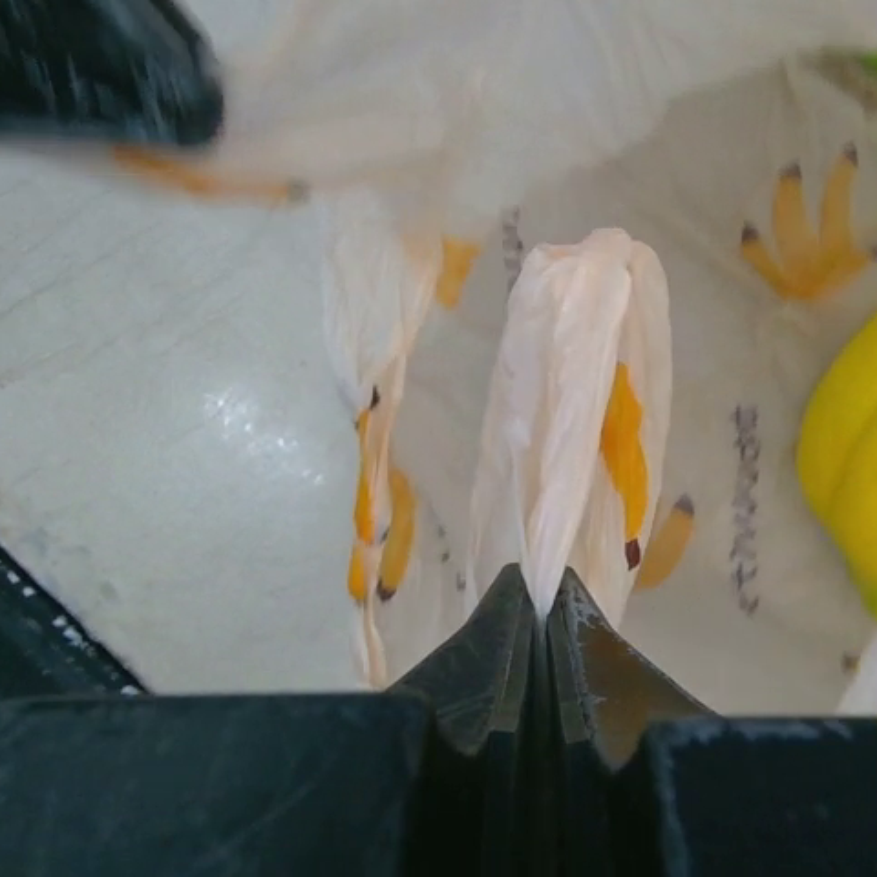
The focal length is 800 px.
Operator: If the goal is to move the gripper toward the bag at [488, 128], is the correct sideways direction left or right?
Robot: left
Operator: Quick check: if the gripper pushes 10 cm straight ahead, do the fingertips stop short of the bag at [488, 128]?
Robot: yes
